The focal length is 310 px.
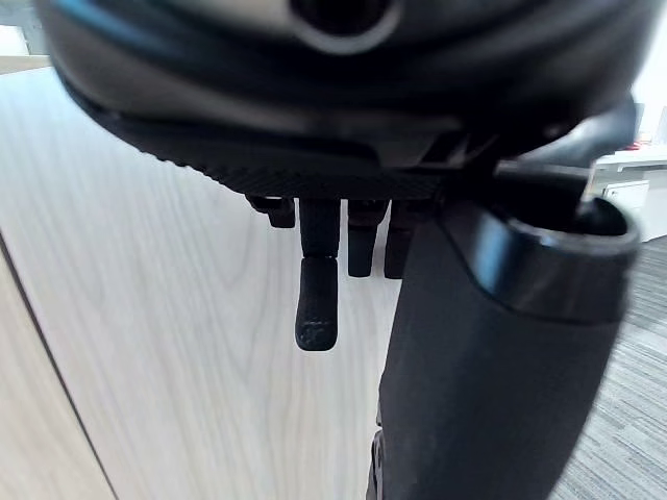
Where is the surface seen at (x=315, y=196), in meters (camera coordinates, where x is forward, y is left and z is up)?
(0.078, 0.008, 0.018)

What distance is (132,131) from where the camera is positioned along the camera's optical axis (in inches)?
1.91

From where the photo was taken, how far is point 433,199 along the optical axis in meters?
0.063

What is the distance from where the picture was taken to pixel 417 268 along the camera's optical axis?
0.064m

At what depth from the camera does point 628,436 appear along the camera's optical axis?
0.834m

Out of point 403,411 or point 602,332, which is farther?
point 403,411

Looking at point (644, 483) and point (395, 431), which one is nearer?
point (395, 431)

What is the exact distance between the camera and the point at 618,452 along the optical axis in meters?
0.799

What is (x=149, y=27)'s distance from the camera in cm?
3.6

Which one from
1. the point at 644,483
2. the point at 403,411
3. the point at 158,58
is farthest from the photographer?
the point at 644,483

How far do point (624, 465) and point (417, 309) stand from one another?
3.652ft

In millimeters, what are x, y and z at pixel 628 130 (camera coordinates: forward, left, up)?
(47, -43, 21)

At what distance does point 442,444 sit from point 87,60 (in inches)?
3.05

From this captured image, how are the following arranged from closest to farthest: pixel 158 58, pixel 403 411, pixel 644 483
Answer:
pixel 158 58 → pixel 403 411 → pixel 644 483

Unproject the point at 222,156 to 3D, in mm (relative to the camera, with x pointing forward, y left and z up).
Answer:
(53, 21, 19)

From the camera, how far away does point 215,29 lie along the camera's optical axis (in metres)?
0.036

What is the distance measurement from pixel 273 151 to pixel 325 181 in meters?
0.014

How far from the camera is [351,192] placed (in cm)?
6.8

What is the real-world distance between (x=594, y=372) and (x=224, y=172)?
69mm

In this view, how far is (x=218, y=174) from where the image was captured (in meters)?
0.062

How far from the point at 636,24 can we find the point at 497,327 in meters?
0.041
